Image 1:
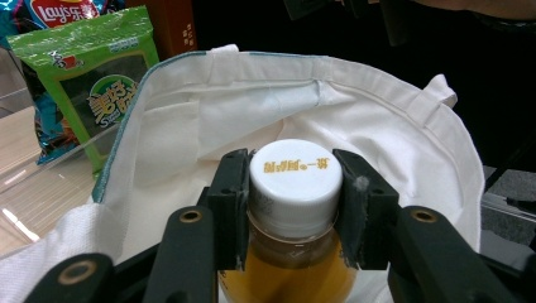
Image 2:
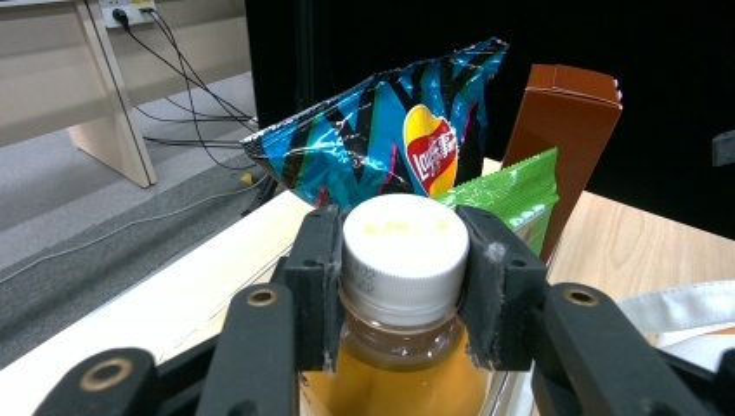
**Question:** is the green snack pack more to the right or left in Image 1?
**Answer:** left

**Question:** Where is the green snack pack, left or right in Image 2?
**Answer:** right

